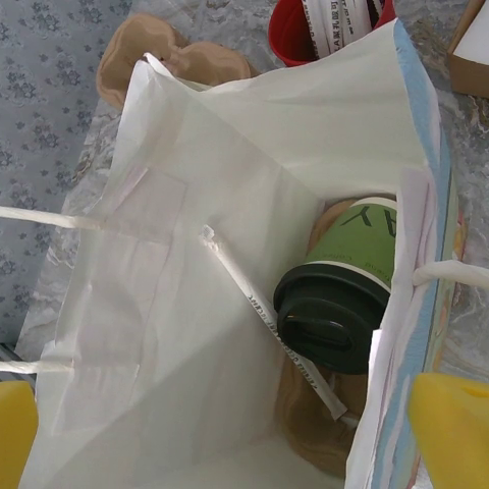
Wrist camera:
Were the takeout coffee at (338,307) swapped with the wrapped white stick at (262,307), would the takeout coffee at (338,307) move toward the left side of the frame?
Yes.

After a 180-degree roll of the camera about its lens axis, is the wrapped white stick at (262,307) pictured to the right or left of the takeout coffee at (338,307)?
Right.

